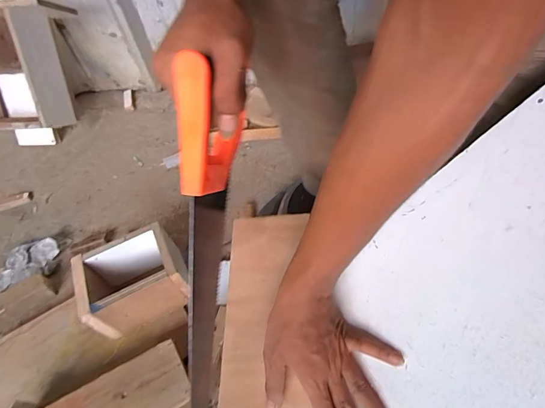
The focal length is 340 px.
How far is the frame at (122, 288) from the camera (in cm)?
61.4
